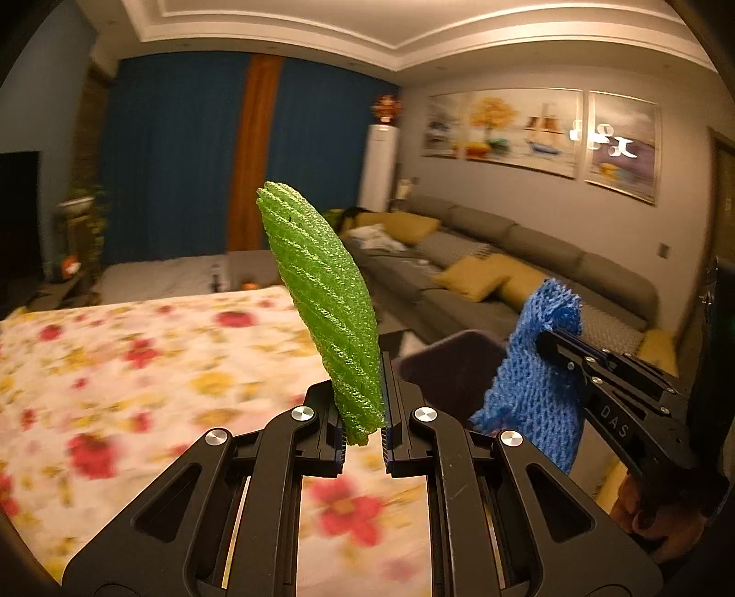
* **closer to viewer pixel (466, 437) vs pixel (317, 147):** Pixel (466, 437).
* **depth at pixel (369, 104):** 9.9 ft.
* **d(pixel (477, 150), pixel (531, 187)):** 2.3 ft.
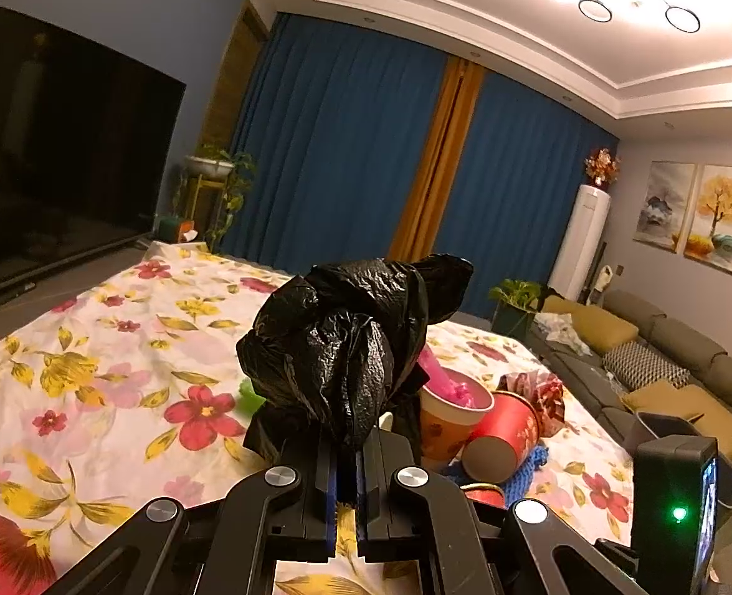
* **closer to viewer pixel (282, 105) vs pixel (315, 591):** Pixel (315, 591).
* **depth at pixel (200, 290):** 1.8 ft.
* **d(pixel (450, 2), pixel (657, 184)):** 7.7 ft.
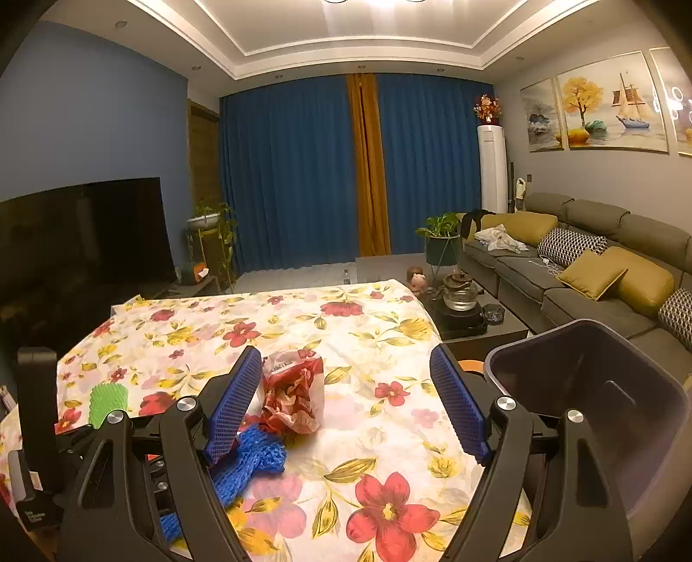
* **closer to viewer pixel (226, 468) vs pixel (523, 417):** Pixel (523, 417).
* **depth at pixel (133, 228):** 4.2 ft.
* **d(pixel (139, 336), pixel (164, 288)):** 4.9 ft.
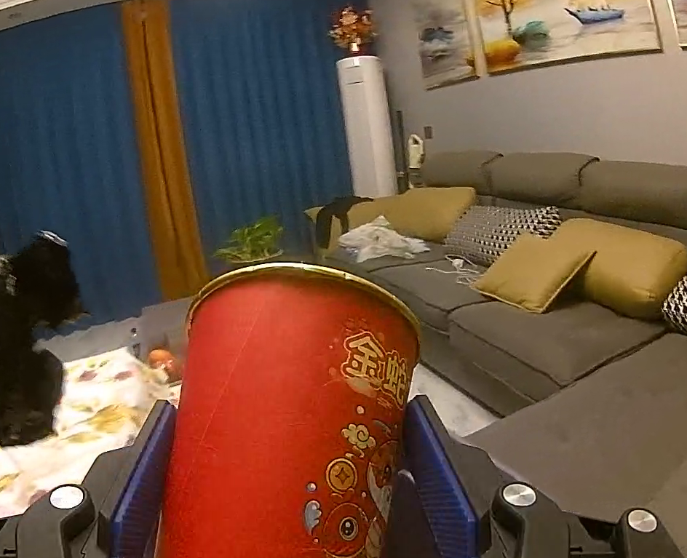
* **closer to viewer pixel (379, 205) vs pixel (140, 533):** Pixel (140, 533).
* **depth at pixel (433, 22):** 9.0 ft.
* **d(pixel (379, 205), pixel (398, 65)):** 4.2 ft.
